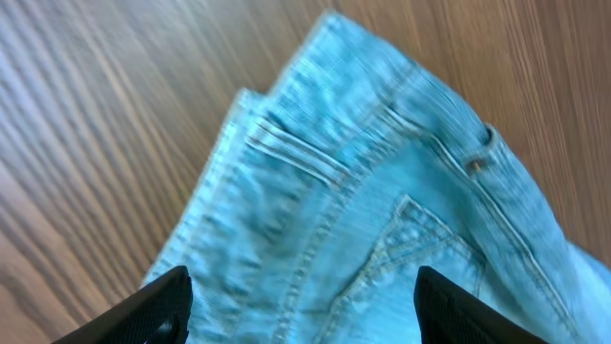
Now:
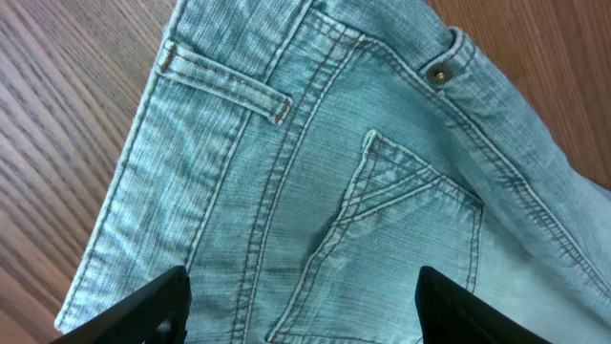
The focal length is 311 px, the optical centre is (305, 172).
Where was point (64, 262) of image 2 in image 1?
[107, 286]
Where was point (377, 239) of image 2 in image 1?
[396, 288]
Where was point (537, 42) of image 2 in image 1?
[541, 125]
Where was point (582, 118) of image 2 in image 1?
[572, 190]
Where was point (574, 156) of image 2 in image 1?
[562, 222]
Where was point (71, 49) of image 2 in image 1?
[151, 98]
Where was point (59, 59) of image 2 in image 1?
[139, 106]
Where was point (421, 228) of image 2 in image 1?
hidden
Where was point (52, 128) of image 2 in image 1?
[120, 165]
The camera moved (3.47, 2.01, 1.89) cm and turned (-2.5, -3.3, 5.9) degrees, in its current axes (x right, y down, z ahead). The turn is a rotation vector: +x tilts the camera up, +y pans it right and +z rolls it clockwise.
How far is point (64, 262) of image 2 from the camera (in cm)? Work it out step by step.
In image 1: (107, 286)
Lens distortion: small
Corrected for the turn = (107, 286) rotated by (2.5, 3.3, -5.9) degrees = (145, 285)
Shift in x = 145 - 64 = 81 px
Pixels from centre = 145 - 305 = -160 px
Depth = (focal length × move right - pixels from centre × move ahead) / shift = (311 × 3.47 - (-160) × 1.89) / 81 = (1079.17 - (-302.4)) / 81 = 1381.57 / 81 = 17.1 cm
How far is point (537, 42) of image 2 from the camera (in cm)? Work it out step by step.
In image 1: (541, 125)
Lens distortion: small
Corrected for the turn = (541, 125) rotated by (2.5, 3.3, -5.9) degrees = (566, 82)
Shift in y = 82 - 42 = 40 px
Pixels from centre = 82 - 172 = -90 px
Depth = (focal length × move down - pixels from centre × move ahead) / shift = (311 × 2.01 - (-90) × 1.89) / 40 = (625.11 - (-170.1)) / 40 = 795.21 / 40 = 19.9 cm
